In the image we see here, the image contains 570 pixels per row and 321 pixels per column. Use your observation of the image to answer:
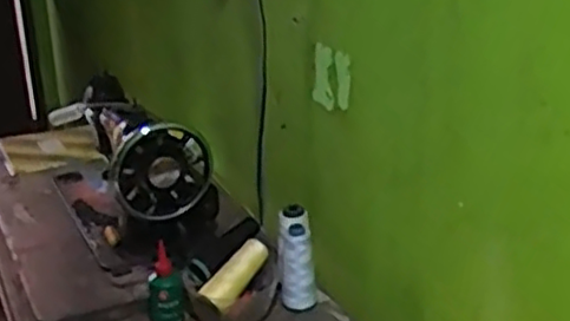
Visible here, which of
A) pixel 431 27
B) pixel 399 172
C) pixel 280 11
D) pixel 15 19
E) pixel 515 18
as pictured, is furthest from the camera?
pixel 15 19

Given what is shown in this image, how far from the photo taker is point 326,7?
0.960 m

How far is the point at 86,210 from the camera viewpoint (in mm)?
1209

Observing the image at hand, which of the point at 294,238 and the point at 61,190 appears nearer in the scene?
the point at 294,238

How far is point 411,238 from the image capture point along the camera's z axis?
90.9 centimetres

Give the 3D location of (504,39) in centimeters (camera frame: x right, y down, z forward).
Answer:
(20.0, -11.0, 71.2)

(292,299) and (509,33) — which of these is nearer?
(509,33)

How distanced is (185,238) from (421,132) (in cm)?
38.8

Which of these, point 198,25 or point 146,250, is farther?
point 198,25

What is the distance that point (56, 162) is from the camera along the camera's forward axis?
1423 mm

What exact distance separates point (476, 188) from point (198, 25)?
2.345 feet

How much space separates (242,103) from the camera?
1342 mm

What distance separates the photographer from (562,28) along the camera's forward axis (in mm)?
643

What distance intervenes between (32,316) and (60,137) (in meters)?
0.543

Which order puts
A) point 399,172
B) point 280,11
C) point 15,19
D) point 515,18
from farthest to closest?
1. point 15,19
2. point 280,11
3. point 399,172
4. point 515,18

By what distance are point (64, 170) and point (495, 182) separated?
87.8 cm

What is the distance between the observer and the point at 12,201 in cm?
124.0

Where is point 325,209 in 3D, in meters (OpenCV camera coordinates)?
(0.056, 0.068, 1.090)

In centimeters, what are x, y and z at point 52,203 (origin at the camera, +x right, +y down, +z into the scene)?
(-36.1, 6.7, 120.6)

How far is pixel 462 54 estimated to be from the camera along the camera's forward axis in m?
0.779

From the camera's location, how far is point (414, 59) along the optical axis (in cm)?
85.0

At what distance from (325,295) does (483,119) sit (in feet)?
1.227

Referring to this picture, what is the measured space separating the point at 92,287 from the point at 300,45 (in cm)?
43.4
